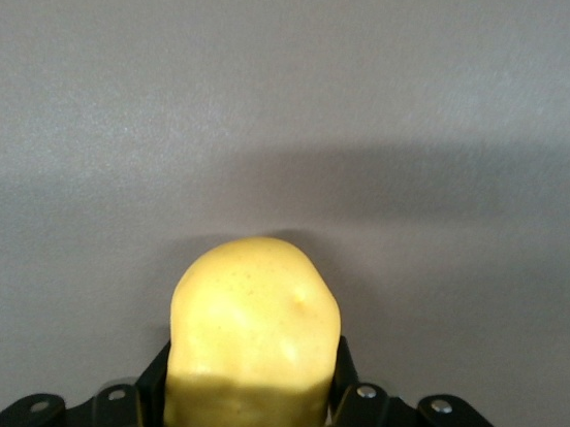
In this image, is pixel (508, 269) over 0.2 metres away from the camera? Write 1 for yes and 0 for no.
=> 0
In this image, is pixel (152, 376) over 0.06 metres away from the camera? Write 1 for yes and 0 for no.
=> 1
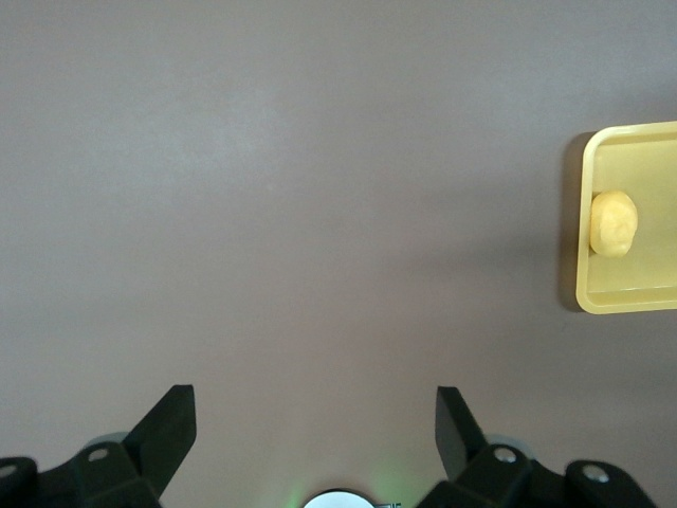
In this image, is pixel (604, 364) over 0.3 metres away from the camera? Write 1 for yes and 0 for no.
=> 1
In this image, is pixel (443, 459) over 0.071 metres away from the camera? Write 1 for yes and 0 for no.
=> 1
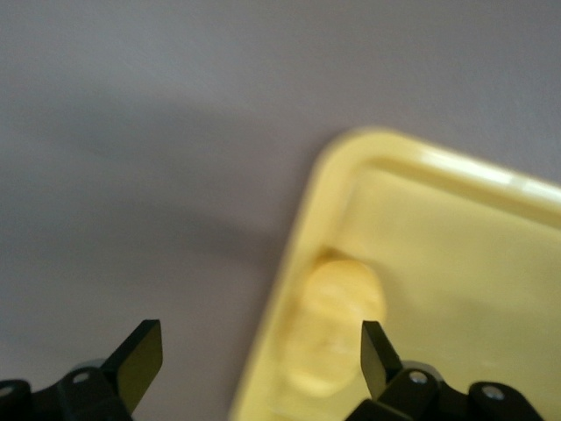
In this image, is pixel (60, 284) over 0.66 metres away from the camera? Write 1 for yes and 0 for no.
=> 0
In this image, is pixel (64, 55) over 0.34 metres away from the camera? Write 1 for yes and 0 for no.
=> 0
